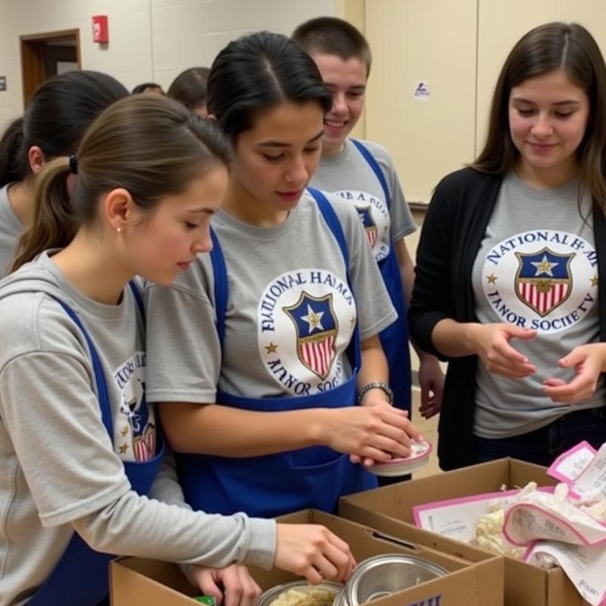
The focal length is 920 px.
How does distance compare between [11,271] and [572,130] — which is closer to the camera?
[11,271]

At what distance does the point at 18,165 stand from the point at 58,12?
5.49 m

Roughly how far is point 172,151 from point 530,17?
3.26 metres

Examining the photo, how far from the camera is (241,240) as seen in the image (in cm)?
127

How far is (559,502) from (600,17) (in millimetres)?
3069

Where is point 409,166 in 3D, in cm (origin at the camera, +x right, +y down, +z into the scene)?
(53, -68, 460)

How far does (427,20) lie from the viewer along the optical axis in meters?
4.38

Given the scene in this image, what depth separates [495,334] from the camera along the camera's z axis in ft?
4.85

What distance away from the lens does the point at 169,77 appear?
5.79 m

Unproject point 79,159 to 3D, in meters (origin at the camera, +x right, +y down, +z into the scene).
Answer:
(-0.29, -0.18, 1.17)

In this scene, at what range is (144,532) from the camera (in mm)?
1011

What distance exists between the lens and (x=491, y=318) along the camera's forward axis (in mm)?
1614

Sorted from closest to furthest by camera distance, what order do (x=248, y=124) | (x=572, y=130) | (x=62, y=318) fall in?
1. (x=62, y=318)
2. (x=248, y=124)
3. (x=572, y=130)

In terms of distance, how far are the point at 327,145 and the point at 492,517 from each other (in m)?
1.01

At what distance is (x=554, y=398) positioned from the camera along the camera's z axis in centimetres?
143

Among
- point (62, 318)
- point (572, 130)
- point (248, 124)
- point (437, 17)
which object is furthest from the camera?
point (437, 17)

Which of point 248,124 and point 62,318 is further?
point 248,124

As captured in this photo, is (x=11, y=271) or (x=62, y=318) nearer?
(x=62, y=318)

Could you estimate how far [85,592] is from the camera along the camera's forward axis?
1.19 m

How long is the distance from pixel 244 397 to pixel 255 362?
5 cm

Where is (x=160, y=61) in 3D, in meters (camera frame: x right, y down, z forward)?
(-0.91, -1.54, 5.82)

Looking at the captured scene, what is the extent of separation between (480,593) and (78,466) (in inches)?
17.9

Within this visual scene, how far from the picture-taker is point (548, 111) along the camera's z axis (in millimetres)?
1566
